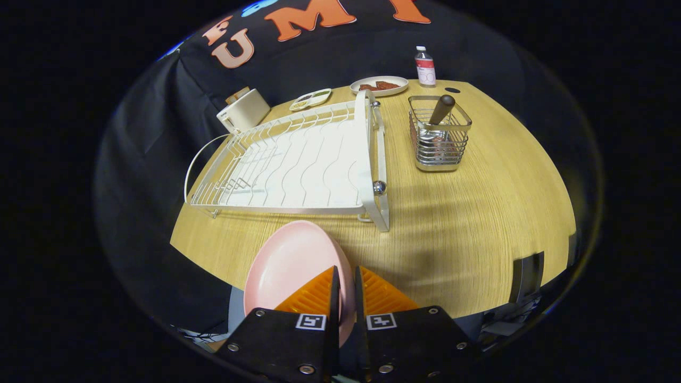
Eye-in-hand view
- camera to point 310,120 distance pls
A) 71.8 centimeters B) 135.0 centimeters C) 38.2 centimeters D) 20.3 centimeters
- C
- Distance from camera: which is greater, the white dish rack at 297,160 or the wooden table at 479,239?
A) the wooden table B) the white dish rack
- B
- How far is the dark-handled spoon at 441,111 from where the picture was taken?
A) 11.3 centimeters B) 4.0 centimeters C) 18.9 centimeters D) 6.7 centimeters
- A
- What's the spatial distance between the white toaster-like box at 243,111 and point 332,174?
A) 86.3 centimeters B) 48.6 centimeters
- B
